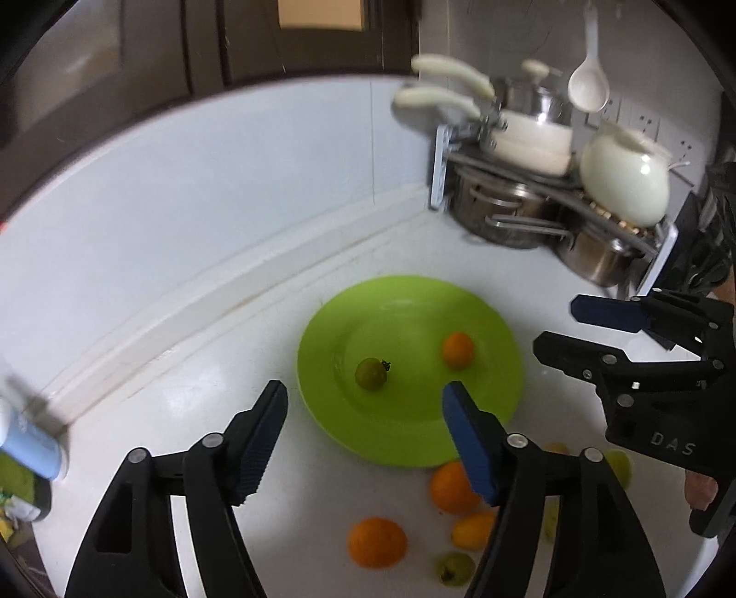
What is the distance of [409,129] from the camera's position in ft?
1.232

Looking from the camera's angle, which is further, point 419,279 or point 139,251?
point 419,279

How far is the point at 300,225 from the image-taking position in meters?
0.356

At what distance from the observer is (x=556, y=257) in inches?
15.83

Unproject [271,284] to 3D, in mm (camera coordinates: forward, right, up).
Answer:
(355, -122, 37)

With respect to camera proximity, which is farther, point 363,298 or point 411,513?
point 363,298

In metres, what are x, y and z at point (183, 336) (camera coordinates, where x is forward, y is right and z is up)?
(0.296, -0.224, -0.030)

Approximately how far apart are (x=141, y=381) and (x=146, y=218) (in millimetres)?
191

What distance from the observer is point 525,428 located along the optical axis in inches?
8.52

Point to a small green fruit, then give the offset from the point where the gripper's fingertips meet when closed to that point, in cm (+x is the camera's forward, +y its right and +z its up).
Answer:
(371, 374), offset (10.9, 0.6, -1.9)

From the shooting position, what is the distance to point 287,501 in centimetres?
18.4

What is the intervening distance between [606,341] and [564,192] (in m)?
0.213

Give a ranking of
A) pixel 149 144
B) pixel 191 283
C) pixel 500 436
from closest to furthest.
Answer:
1. pixel 500 436
2. pixel 149 144
3. pixel 191 283

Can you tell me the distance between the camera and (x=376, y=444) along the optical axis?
8.07 inches

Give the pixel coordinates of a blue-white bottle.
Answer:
(27, 441)

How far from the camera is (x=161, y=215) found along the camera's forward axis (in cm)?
22.1

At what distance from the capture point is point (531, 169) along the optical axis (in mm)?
325

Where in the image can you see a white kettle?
(623, 180)

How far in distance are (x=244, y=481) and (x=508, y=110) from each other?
1.603ft

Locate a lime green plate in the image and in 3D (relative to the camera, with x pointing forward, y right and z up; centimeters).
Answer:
(410, 418), at (23.0, 3.9, -9.1)

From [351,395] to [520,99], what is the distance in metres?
0.454
